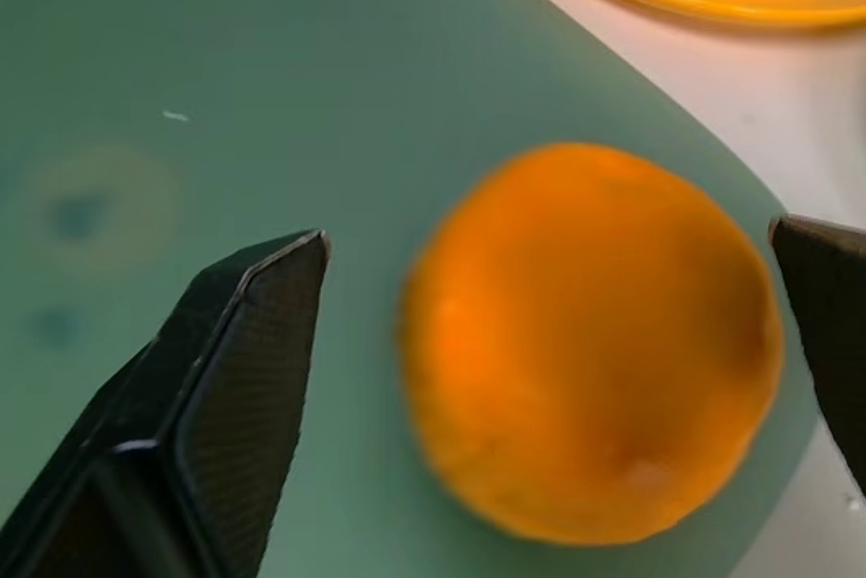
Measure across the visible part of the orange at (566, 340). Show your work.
True span ≈ 6.4 cm
Edges: (417, 262), (753, 438)
Apparent span = √((753 − 417)² + (438 − 262)²) = 379 px
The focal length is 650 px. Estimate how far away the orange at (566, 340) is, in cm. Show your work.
Distance = focal length × true span ÷ apparent span = 650 × 6.4 ÷ 379 = 11.0 cm
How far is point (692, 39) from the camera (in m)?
0.221
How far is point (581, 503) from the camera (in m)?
0.099
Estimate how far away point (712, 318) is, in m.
0.104
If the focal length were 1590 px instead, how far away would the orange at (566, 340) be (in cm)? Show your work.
Distance = focal length × true span ÷ apparent span = 1590 × 6.4 ÷ 379 = 26.8 cm
